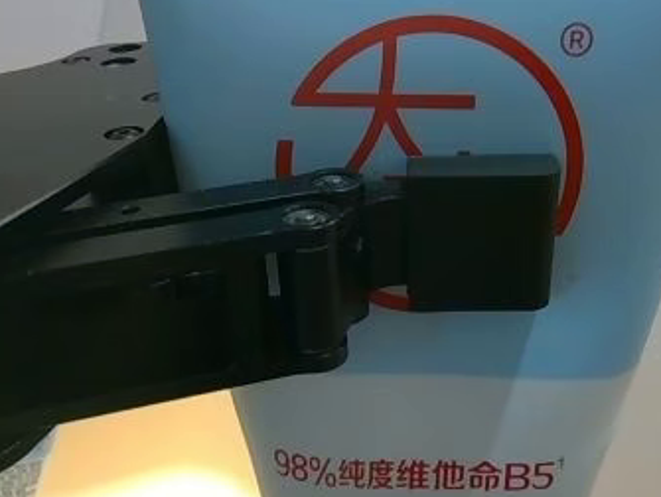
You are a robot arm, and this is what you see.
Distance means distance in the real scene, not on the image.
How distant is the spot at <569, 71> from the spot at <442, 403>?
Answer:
4.8 centimetres
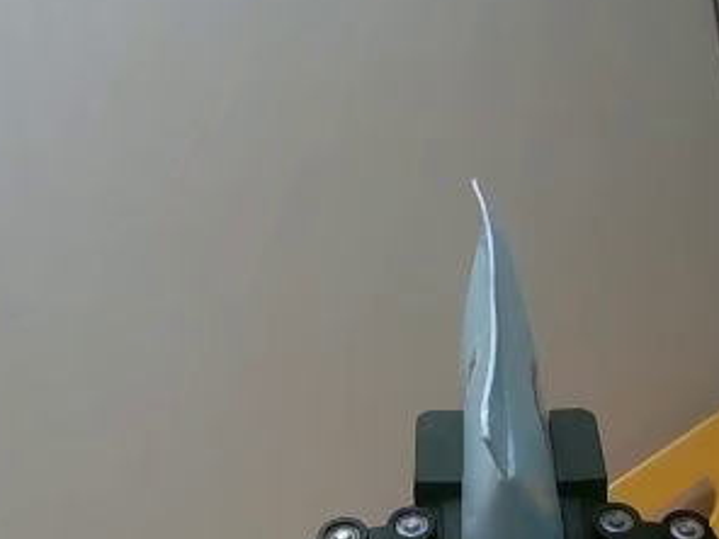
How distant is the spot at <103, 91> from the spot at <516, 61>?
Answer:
21.0 centimetres
